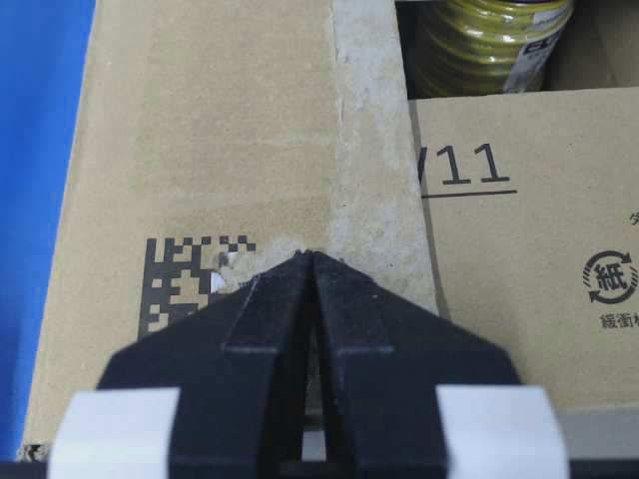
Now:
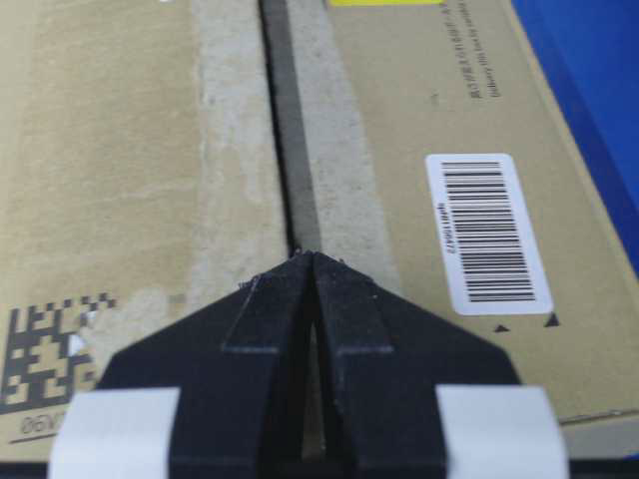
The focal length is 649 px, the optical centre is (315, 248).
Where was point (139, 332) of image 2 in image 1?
hidden
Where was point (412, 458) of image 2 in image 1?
on the gripper
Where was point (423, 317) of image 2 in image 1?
on the gripper
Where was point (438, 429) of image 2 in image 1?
on the gripper
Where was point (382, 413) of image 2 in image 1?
on the gripper
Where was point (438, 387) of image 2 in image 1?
on the gripper
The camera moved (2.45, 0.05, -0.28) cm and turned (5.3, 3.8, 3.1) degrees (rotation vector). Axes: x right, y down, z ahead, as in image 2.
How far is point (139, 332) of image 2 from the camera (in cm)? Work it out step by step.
In image 1: hidden, so can't triangulate
Estimated depth ≈ 16.2 cm
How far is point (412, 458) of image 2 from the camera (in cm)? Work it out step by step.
In image 1: it moves with the camera, so can't triangulate
Estimated depth ≈ 6.6 cm
